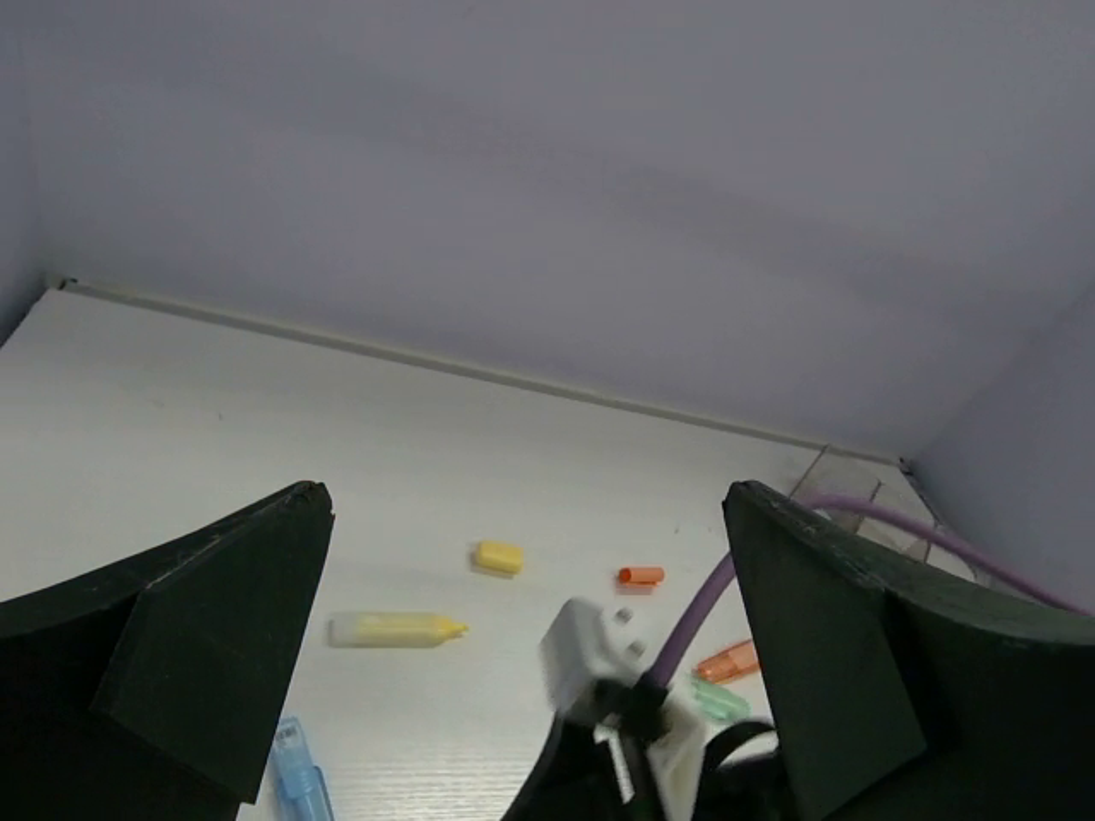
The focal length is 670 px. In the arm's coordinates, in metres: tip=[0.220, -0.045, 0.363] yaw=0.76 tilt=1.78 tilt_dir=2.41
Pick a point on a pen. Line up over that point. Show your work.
Pen: pixel (301, 787)
Spot straight below the gripper: below the image
Error right in the image ≈ -0.027 m
Error up in the image ≈ 0.069 m
Image right, in the arm's axes = (cos(yaw), sin(yaw)) = (cos(0.76), sin(0.76)) = (0.725, 0.689)
Image up, in the arm's axes = (-sin(yaw), cos(yaw)) = (-0.689, 0.725)
Move = error right · image right + error up · image up = -0.027 · (0.725, 0.689) + 0.069 · (-0.689, 0.725) = (-0.067, 0.031) m
Target = tip + move = (0.220, -0.045) + (-0.067, 0.031) = (0.153, -0.014) m
Distance to move = √((-0.067)² + 0.031²) = 0.074 m
Lined up already (within 0.02 m)? 0.074 ≥ 0.02, so no
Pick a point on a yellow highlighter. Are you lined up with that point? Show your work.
Yellow highlighter: pixel (351, 628)
Spot straight below the gripper: below the image
Error right in the image ≈ -0.022 m
Error up in the image ≈ 0.183 m
Image right, in the arm's axes = (cos(yaw), sin(yaw)) = (cos(0.76), sin(0.76)) = (0.725, 0.689)
Image up, in the arm's axes = (-sin(yaw), cos(yaw)) = (-0.689, 0.725)
Move = error right · image right + error up · image up = -0.022 · (0.725, 0.689) + 0.183 · (-0.689, 0.725) = (-0.142, 0.118) m
Target = tip + move = (0.220, -0.045) + (-0.142, 0.118) = (0.078, 0.073) m
Distance to move = √((-0.142)² + 0.118²) = 0.185 m
Lined up (within 0.02 m)? 0.185 ≥ 0.02, so no
